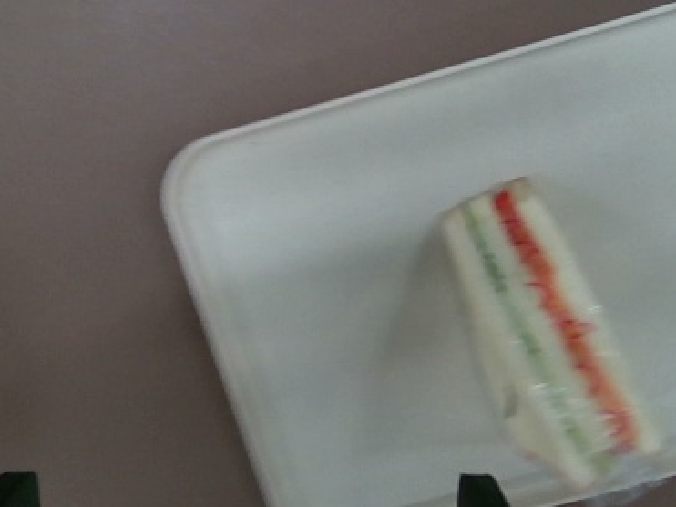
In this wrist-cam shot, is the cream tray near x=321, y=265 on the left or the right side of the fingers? right
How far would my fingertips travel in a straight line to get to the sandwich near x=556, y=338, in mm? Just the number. 204
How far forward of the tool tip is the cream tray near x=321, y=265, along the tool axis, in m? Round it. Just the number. 0.22
